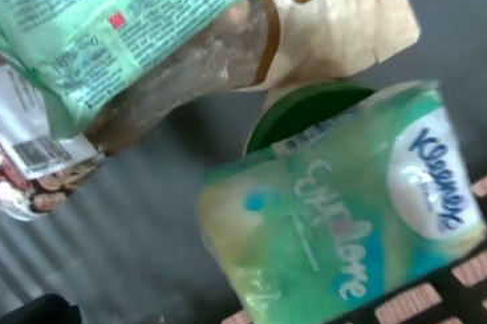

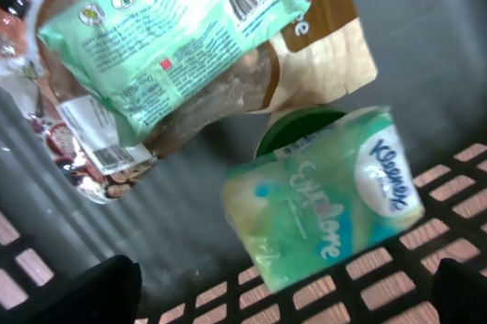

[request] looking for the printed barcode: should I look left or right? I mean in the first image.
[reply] left
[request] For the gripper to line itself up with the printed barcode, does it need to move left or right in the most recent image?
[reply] left
